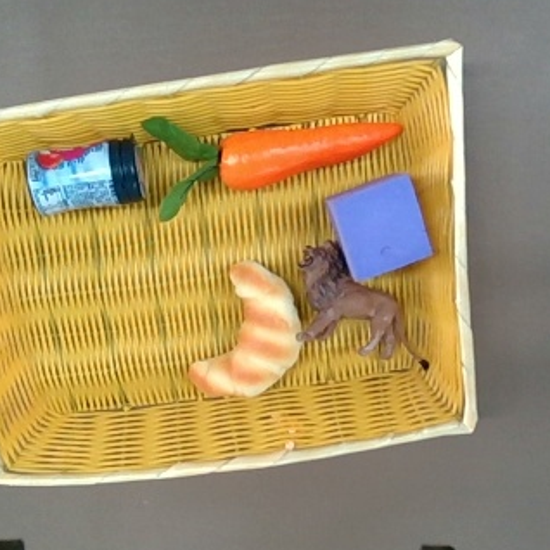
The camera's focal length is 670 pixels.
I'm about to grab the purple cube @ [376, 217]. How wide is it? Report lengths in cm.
6.1

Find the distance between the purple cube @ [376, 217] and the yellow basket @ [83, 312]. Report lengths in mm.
250

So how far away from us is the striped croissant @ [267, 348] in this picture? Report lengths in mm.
527

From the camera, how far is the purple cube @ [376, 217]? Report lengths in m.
0.481

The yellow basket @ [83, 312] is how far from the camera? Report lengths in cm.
55.2

